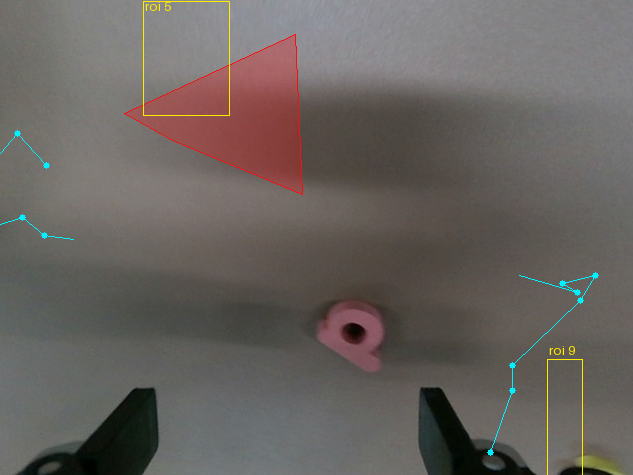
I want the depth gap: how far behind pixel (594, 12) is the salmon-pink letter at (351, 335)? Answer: around 2.0 inches
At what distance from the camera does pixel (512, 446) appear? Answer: around 8.7 inches
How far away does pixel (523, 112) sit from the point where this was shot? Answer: around 6.2 inches
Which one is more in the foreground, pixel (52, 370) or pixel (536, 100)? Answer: pixel (536, 100)
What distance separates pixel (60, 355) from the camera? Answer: around 8.3 inches
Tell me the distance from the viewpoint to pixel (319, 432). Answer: around 8.8 inches
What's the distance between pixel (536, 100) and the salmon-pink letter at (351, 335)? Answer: around 4.7 inches
